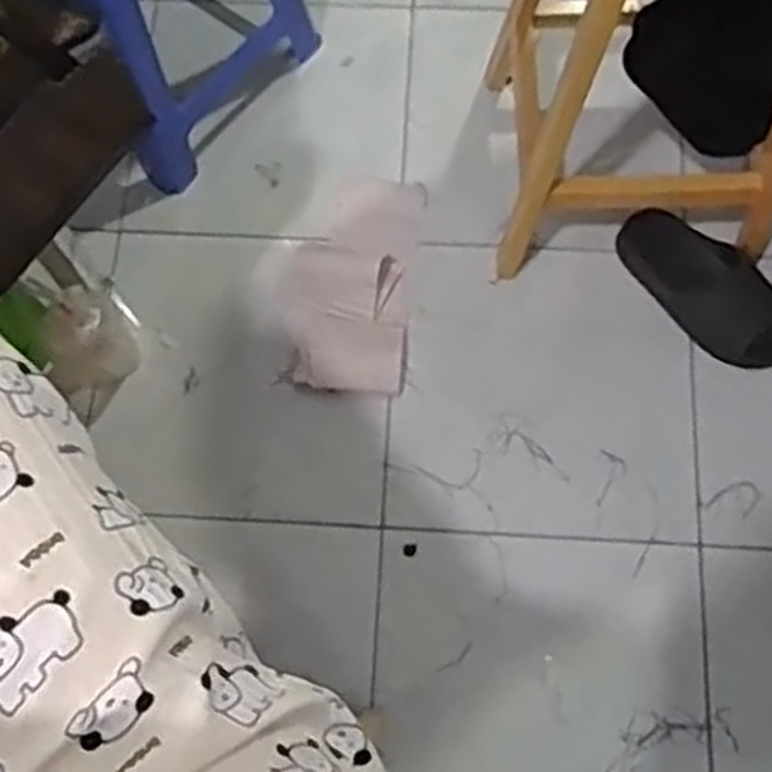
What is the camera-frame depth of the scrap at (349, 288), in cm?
135.2
